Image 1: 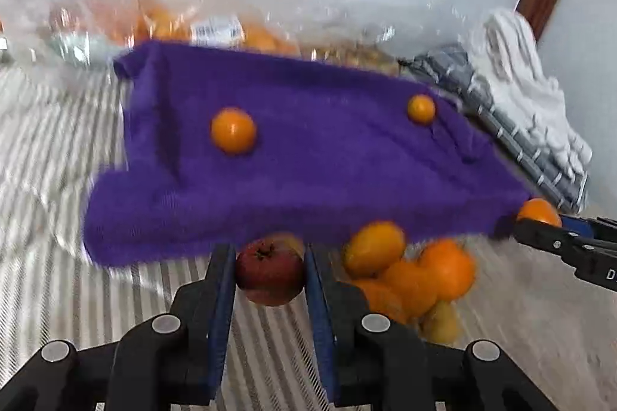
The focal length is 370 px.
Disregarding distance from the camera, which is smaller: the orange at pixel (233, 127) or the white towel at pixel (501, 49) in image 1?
orange
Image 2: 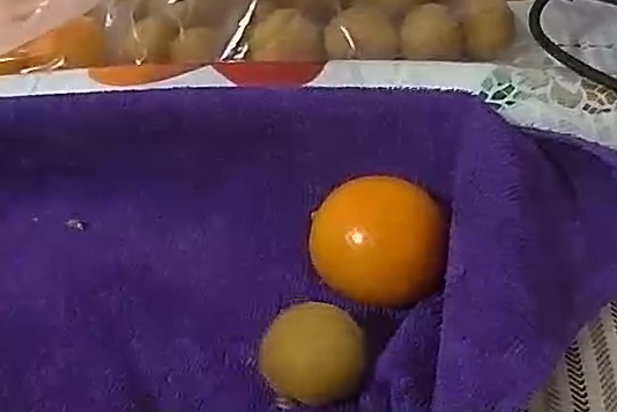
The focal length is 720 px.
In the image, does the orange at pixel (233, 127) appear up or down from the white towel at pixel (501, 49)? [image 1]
down
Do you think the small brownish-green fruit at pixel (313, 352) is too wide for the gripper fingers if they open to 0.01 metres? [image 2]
Yes
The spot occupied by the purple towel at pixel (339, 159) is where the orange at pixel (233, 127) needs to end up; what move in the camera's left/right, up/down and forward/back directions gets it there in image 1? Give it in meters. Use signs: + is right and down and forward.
+0.082, +0.022, +0.045
